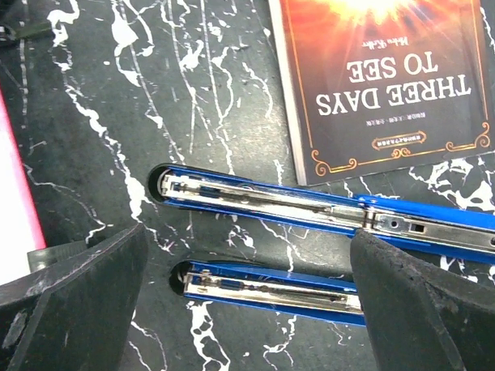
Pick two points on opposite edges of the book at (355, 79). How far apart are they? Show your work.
Physical size ~ 14.4 cm
Opposite edges: (283, 91), (486, 59)
Size in pixels = sqrt((486 - 283)**2 + (91 - 59)**2) = 206 px
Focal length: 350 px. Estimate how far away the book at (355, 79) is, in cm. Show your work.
Distance = focal length * physical size / size in pixels = 350 * 14.4 / 206 = 24.5 cm
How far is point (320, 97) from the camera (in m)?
0.226
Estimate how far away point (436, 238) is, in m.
0.227
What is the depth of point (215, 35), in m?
0.238
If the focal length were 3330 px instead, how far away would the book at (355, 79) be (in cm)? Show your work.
Distance = focal length * physical size / size in pixels = 3330 * 14.4 / 206 = 232.8 cm
